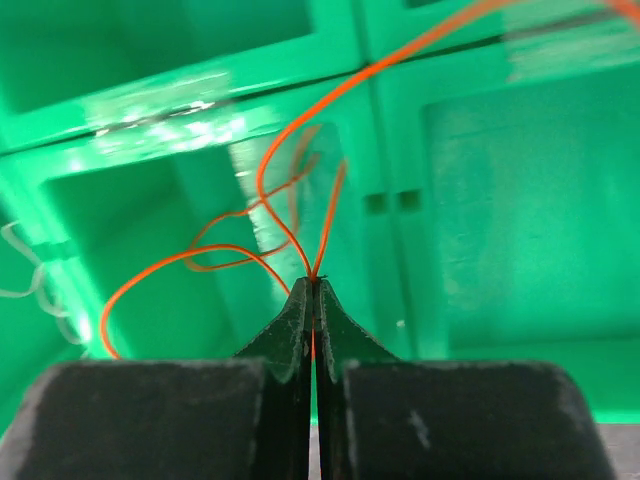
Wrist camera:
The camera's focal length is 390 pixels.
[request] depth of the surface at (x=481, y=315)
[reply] The camera is separated from the surface at (x=481, y=315) by 20.8 cm.
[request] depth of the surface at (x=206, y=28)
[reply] The camera is separated from the surface at (x=206, y=28) by 16.9 cm.
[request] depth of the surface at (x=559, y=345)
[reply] The camera is separated from the surface at (x=559, y=345) by 20.4 cm.
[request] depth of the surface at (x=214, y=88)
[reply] The camera is separated from the surface at (x=214, y=88) by 10.5 cm.
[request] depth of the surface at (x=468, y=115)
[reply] The camera is separated from the surface at (x=468, y=115) by 16.7 cm.
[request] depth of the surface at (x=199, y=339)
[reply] The camera is separated from the surface at (x=199, y=339) by 20.0 cm.
